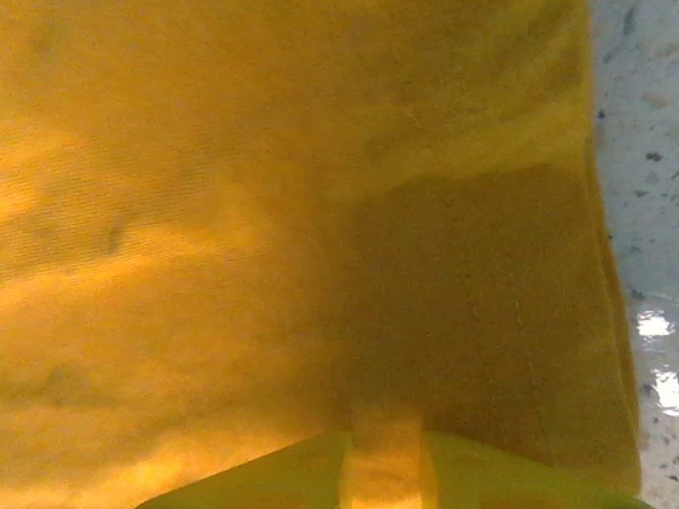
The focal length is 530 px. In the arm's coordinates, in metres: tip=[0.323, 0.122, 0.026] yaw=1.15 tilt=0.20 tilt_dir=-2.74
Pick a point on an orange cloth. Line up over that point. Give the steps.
Orange cloth: at (273, 197)
Going straight down, the gripper lands at: (394, 420)
Error right in the picture ≈ -0.023 m
Error up in the picture ≈ 0.043 m
Picture right, in the arm's axes = (cos(yaw), sin(yaw)) = (cos(1.15), sin(1.15)) = (0.408, 0.913)
Picture up, in the arm's axes = (-sin(yaw), cos(yaw)) = (-0.913, 0.408)
Move = error right × picture right + error up × picture up = -0.023 × (0.408, 0.913) + 0.043 × (-0.913, 0.408) = (-0.049, -0.003) m
Target = tip + move = (0.323, 0.122) + (-0.049, -0.003) = (0.274, 0.119) m
Length of the move = √((-0.049)² + (-0.003)²) = 0.049 m
Lined up already (within 0.02 m)? 0.049 ≥ 0.02, so no
